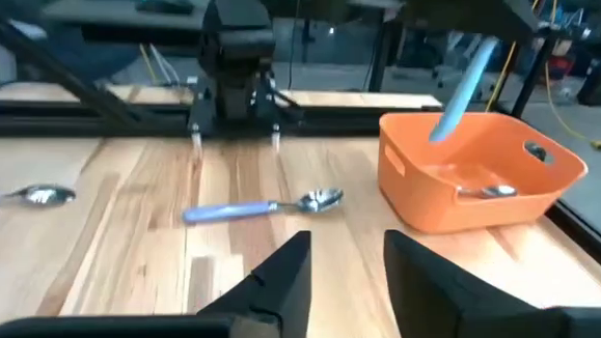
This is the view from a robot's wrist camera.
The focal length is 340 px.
- Say which is more distant from the camera: the orange bin or the light-blue handle at (x=216, y=213). Answer in a sentence.
- Ranking the orange bin and the light-blue handle at (x=216, y=213) by depth, the farther comes out as the orange bin.
- For the orange bin, is its width over 13 cm? Answer yes or no.
- Yes.
- Can you tell how far the spoon at (x=320, y=200) is from the camera, in cm? Answer in a sentence.
- The distance between the camera and the spoon at (x=320, y=200) comes out to 36.2 cm.
- How much is the distance from the orange bin at (x=482, y=159) to the spoon at (x=320, y=200), in cm? Answer in a sentence.
- The estimated distance from the spoon at (x=320, y=200) to the orange bin at (x=482, y=159) is 25.1 cm.
